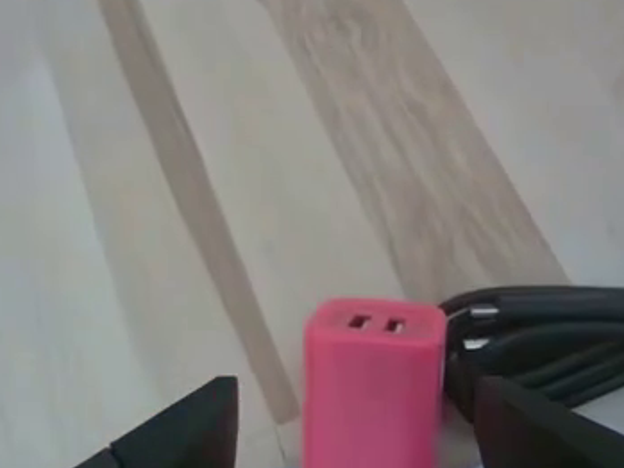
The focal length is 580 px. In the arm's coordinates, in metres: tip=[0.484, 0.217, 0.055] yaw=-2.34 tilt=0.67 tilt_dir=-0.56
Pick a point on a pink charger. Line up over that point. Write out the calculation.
Pink charger: at (374, 393)
Where the gripper would land: (368, 411)
Error right in the image ≈ 0.001 m
Error up in the image ≈ 0.004 m
Image right, in the arm's axes = (cos(yaw), sin(yaw)) = (cos(-2.34), sin(-2.34)) = (-0.696, -0.718)
Image up, in the arm's axes = (-sin(yaw), cos(yaw)) = (0.718, -0.696)
Move = error right × image right + error up × image up = 0.001 × (-0.696, -0.718) + 0.004 × (0.718, -0.696) = (0.002, -0.004) m
New position = tip + move = (0.484, 0.217) + (0.002, -0.004) = (0.486, 0.213) m
Length of the move = √(0.002² + (-0.004)²) = 0.004 m
Lined up before the move (within 0.02 m)? 0.004 < 0.02, so yes
